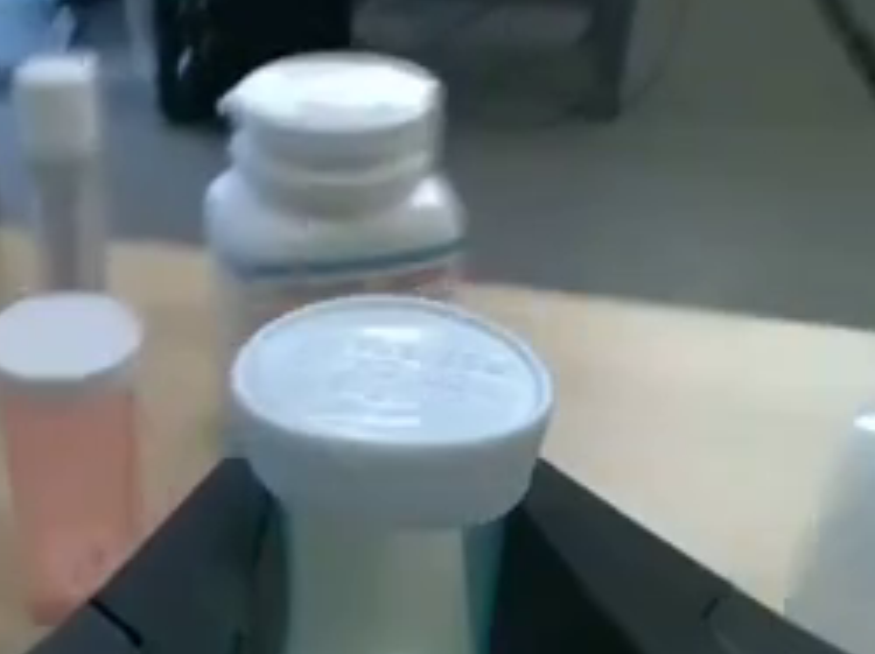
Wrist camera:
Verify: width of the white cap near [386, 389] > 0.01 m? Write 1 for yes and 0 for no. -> 1
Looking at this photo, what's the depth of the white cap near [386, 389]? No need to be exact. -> Roughly 0.09 m.
